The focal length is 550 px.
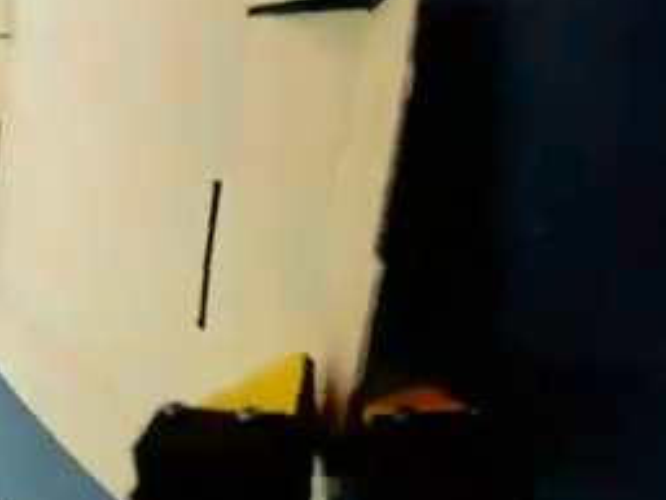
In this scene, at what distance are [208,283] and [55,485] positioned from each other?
0.626 ft

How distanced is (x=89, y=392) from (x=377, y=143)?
0.17 metres

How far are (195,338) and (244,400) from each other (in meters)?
0.07

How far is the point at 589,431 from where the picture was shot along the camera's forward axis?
9.9cm

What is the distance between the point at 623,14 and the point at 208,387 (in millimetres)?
145

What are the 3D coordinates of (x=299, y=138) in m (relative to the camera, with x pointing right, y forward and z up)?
(-0.008, 0.131, 0.027)

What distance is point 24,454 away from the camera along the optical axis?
0.27 meters

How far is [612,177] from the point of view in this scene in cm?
9.3

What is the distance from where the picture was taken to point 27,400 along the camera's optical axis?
234mm

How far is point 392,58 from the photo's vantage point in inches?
4.10

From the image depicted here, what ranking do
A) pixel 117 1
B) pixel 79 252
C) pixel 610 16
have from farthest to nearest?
pixel 79 252 > pixel 117 1 > pixel 610 16

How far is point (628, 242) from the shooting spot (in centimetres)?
9.3

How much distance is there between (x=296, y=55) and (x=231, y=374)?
0.09m

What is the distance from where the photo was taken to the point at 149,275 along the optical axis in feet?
0.56

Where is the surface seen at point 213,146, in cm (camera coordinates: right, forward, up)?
(-3.4, 14.9, 2.9)

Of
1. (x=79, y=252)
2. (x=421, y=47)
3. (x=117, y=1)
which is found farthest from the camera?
(x=79, y=252)

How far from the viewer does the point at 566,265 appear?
100 mm

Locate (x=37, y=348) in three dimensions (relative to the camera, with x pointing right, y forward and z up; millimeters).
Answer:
(-139, 230, -53)

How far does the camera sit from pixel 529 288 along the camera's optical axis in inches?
4.13

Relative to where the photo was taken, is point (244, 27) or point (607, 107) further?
point (244, 27)

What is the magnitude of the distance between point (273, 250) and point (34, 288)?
15.5 cm

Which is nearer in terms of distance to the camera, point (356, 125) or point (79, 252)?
point (356, 125)

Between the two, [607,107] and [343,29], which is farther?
[343,29]
